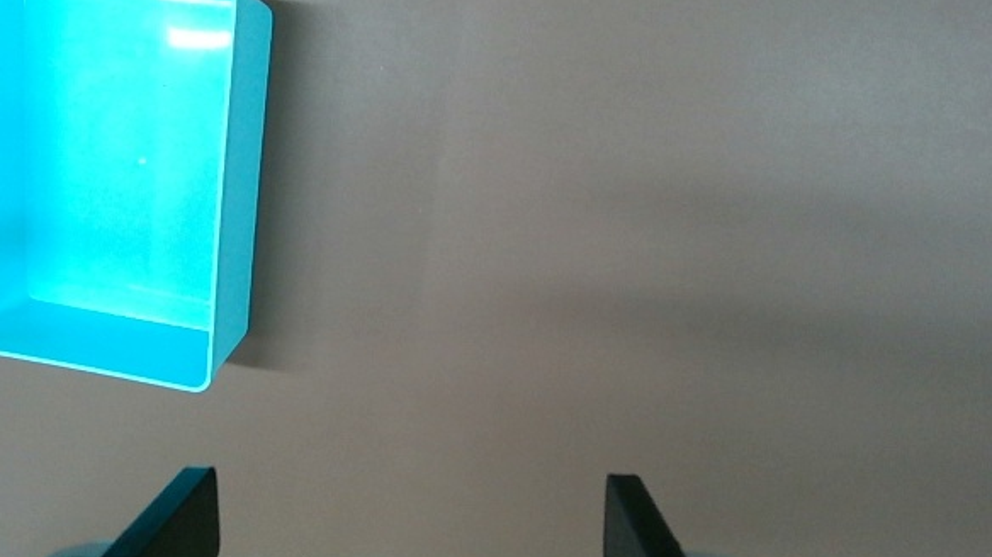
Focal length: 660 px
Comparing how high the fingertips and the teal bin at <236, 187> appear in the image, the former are lower.
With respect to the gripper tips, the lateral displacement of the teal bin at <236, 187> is 0.17 metres to the left.
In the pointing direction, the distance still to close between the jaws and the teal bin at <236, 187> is 0.38 metres.
